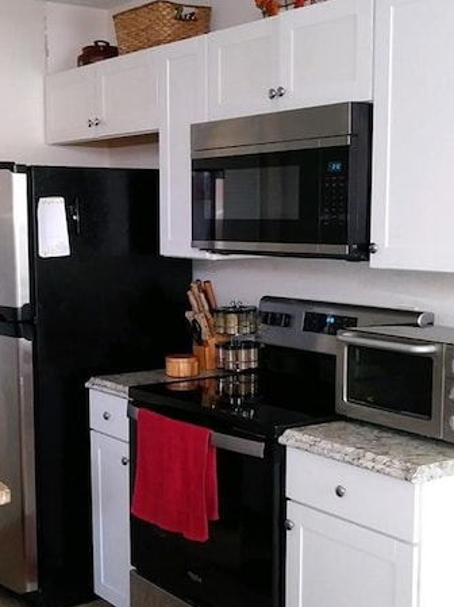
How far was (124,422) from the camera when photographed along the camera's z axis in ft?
10.2

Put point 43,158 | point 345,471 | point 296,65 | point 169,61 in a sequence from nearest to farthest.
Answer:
point 345,471, point 296,65, point 169,61, point 43,158

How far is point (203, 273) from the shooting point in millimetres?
3707

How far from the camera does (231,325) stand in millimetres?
3310

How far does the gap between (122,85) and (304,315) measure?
119cm

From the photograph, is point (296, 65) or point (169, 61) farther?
point (169, 61)

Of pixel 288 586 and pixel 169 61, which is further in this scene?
pixel 169 61

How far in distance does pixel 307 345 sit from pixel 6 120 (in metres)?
1.78

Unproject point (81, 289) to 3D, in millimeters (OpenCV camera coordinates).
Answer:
(-548, -50, 3345)

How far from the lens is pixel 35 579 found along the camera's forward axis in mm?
3310

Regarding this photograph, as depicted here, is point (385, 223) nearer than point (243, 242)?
Yes

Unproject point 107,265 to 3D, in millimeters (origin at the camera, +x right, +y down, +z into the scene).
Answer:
(-459, -144, 3411)

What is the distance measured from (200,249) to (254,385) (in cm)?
54

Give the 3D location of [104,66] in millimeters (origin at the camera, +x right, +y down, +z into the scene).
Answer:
(-494, -951, 3605)

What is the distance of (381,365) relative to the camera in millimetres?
2407

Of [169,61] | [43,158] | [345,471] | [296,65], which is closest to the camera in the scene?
[345,471]

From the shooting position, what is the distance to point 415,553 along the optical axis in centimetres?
210

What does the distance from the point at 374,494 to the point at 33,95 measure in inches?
103

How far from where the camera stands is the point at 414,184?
241cm

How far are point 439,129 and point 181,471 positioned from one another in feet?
4.07

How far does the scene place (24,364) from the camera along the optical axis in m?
3.25

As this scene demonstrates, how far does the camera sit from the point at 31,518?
3.29 metres

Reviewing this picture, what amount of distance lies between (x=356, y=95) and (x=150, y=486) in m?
1.36
